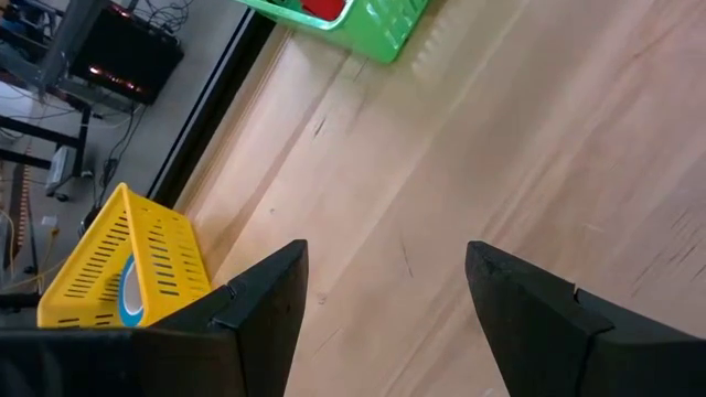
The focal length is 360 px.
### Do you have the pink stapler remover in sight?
No

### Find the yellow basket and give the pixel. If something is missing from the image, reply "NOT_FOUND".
(145, 265)

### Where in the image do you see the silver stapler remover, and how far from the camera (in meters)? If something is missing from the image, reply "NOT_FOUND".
NOT_FOUND

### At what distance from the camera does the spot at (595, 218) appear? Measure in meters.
0.13 m

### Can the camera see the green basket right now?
Yes

